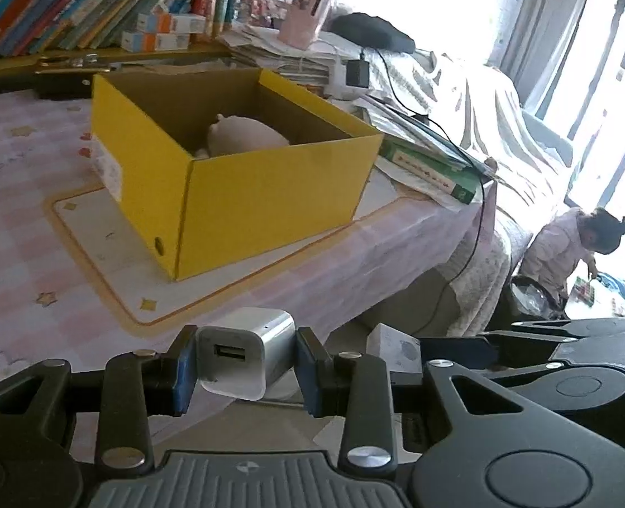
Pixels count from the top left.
Tell which is farther away: pixel x=320, y=155 or pixel x=480, y=184. -> Pixel x=480, y=184.
How far apart, point to point, are pixel x=480, y=184 and pixel x=242, y=331 (mm)? -> About 686 mm.
Of pixel x=594, y=119 and pixel x=242, y=331, which lies nearer to the camera? -> Pixel x=242, y=331.
Check: pixel x=367, y=196 nearer than 450 mm to camera? -> Nope.
